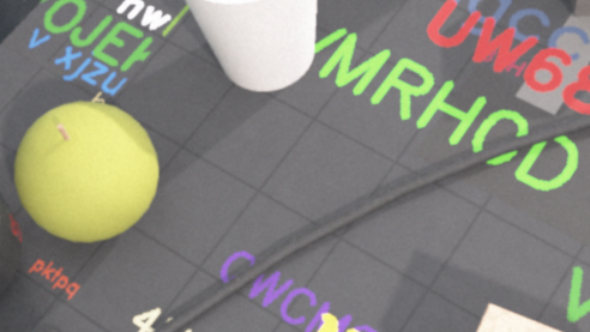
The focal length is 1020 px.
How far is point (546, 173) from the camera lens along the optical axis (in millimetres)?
481

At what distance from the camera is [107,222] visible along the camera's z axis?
45.5 cm

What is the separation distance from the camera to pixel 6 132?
0.53 metres

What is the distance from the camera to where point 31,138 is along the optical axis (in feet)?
1.50

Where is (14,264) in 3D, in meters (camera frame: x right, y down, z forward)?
(-0.131, 0.046, 0.479)

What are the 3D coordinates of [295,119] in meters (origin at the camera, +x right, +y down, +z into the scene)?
(0.000, -0.024, 0.512)

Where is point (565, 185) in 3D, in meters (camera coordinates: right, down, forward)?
(0.127, 0.009, 0.477)

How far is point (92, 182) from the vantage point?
444 millimetres

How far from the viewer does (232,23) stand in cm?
46.0

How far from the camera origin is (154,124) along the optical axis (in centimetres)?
52.0

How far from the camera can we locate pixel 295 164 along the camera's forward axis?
0.50 meters

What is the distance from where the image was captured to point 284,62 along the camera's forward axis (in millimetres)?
500
